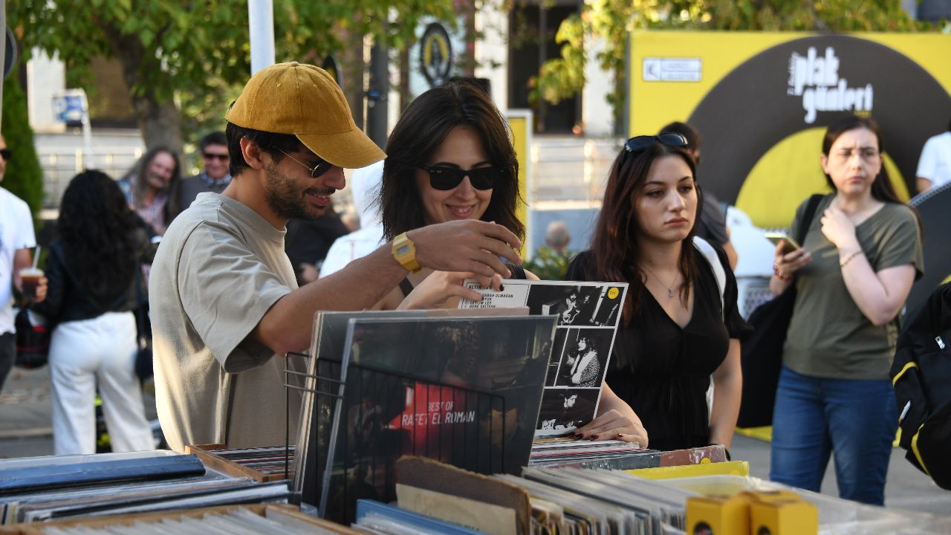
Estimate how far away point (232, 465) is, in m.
1.99
